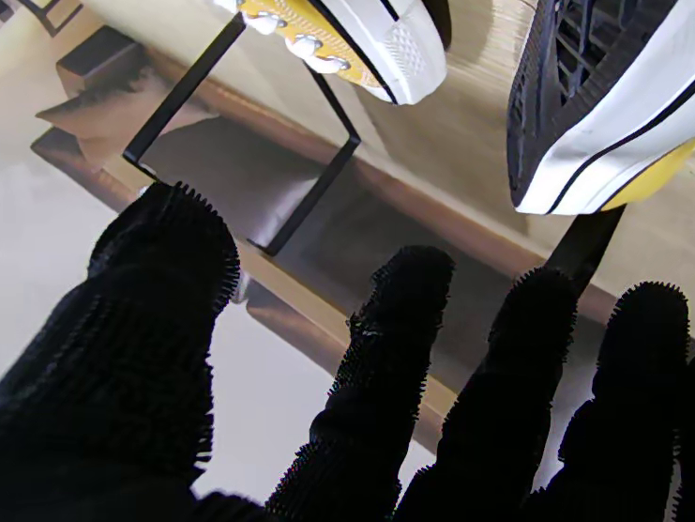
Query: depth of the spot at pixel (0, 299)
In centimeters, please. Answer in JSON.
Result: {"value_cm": 66.3}
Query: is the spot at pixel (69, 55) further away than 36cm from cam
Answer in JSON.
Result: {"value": true}
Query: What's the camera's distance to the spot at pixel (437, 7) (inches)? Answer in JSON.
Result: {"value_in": 9.9}
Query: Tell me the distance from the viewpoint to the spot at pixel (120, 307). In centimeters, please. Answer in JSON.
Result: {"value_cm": 6.8}
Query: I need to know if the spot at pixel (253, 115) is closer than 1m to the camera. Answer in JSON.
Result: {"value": true}
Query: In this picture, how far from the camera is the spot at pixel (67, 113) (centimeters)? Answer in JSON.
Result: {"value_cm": 75.8}
